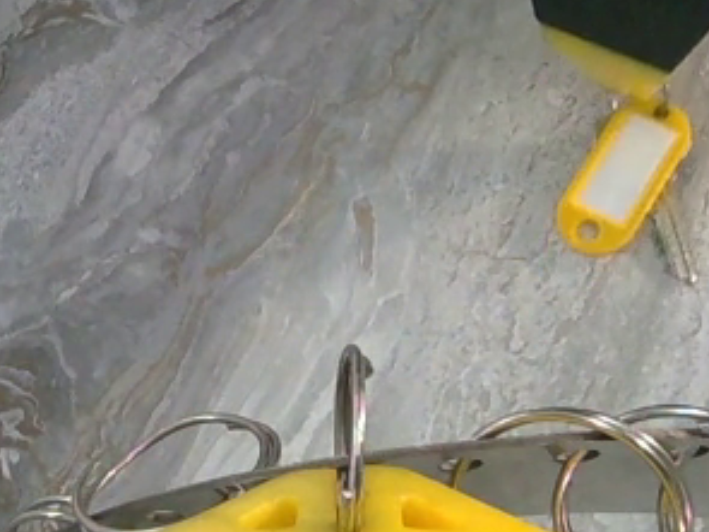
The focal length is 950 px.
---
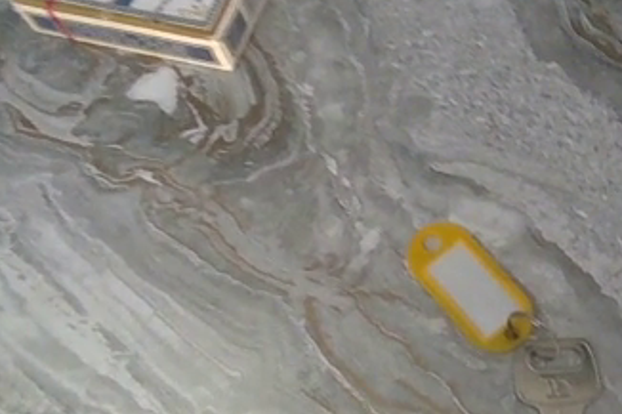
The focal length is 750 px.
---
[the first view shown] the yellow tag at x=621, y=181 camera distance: 0.25 m
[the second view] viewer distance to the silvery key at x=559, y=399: 0.21 m
